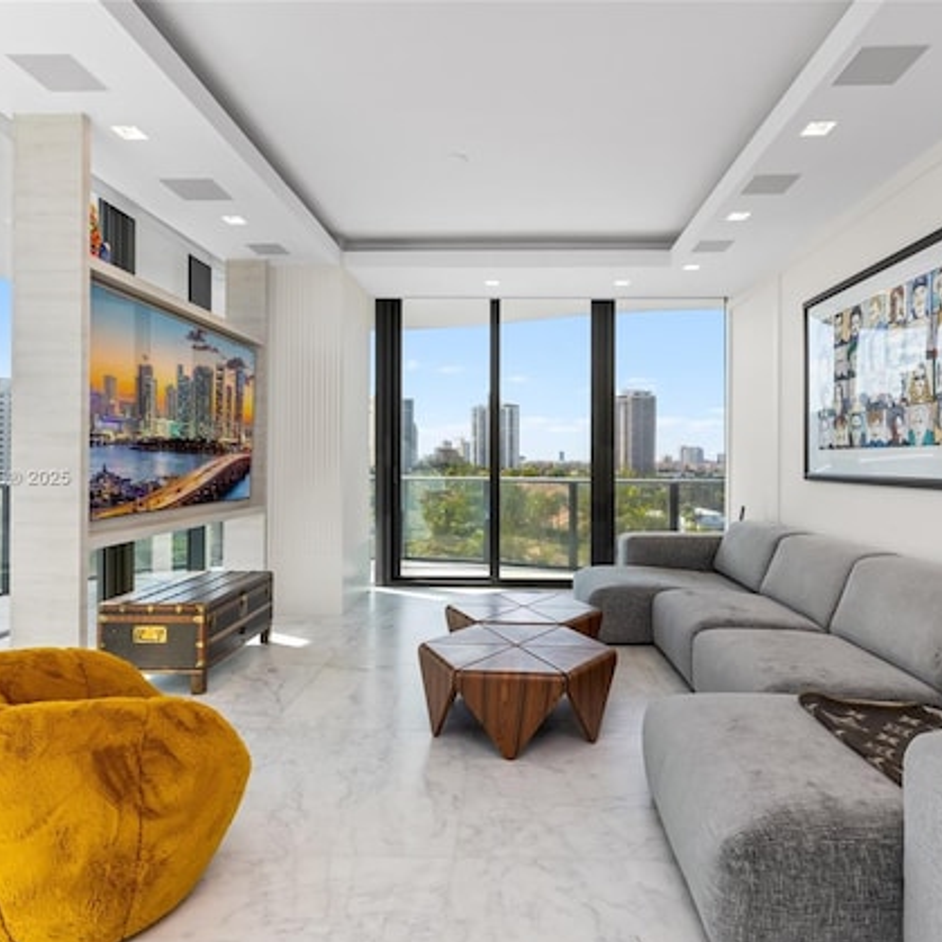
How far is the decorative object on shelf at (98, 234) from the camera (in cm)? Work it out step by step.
Edge pixels: (95, 199), (103, 260)
Real span: about 30.6 cm
Span in the image = sqrt((103 - 95)^2 + (260 - 199)^2) = 62 px
Focal length: about 660 px
Distance = focal length * real span / span in the image = 660 * 30.6 / 62 = 325.7 cm
